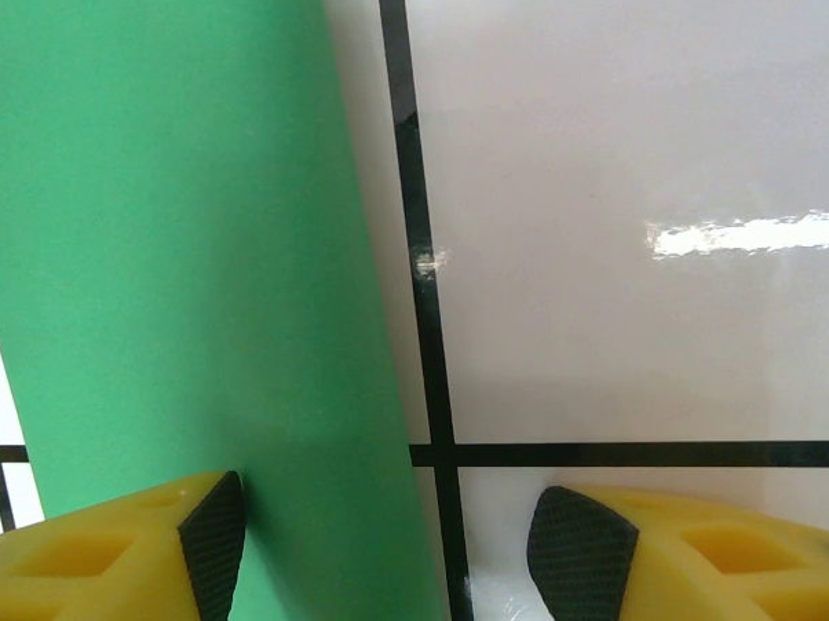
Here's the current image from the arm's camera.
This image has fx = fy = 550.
Give the sideways, vertical and forward/back distances from the fingertips to the green sheet at (x=153, y=170).
Answer: Roughly 39 millimetres left, 52 millimetres up and 16 millimetres forward.
